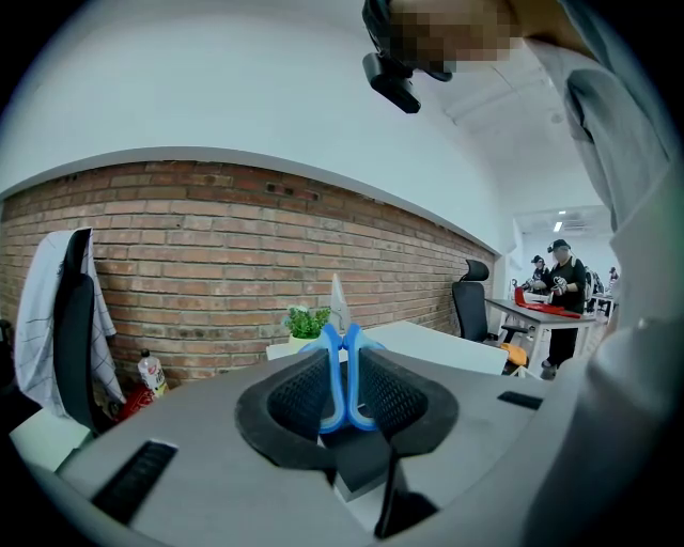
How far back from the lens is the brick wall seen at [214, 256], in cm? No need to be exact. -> 51
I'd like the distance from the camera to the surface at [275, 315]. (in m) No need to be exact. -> 0.62
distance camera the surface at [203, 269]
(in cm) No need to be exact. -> 49
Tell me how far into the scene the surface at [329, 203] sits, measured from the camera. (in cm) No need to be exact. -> 73
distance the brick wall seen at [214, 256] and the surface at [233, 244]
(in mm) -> 89
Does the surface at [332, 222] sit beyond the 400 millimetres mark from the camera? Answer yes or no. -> yes
